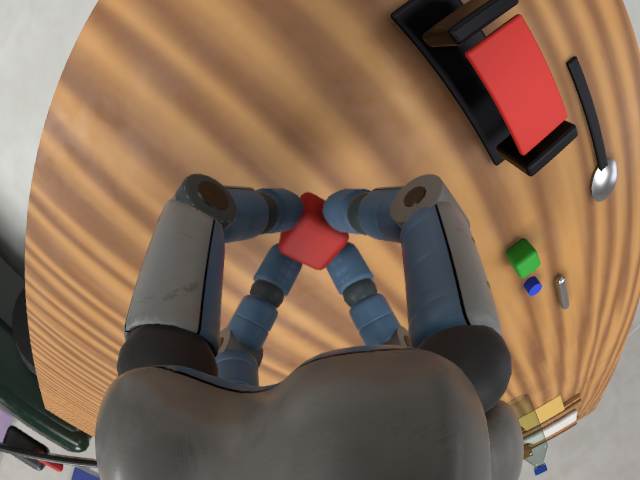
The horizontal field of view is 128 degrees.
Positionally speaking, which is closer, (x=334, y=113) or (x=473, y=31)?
(x=473, y=31)

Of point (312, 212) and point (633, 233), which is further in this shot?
point (633, 233)

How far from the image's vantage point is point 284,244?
0.484 feet

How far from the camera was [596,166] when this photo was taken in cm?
19.1

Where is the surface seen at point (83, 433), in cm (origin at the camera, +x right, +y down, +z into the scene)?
(-140.9, 115.3, 100.1)

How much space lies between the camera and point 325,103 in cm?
17.7

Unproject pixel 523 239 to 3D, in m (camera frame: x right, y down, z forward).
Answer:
(0.205, -0.001, 0.237)

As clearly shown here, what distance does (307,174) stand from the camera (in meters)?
0.206

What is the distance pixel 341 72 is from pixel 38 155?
29.5cm

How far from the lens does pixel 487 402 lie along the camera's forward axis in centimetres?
4.2

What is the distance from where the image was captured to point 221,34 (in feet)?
0.477

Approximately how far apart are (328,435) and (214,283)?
0.161ft

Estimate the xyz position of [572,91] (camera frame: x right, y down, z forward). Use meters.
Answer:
(0.219, -0.129, 0.155)

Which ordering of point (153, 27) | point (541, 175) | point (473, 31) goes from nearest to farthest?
point (473, 31) → point (153, 27) → point (541, 175)

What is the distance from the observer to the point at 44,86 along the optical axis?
29.50 inches

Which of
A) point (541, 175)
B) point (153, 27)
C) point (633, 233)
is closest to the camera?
point (153, 27)

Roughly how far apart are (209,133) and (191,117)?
0.060 feet

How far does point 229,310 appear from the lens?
0.290 m

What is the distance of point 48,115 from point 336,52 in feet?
0.840

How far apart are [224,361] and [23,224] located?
220.0 cm

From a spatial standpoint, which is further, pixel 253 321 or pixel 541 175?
pixel 541 175

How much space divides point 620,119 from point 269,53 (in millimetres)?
346

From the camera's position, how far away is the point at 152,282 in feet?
0.181
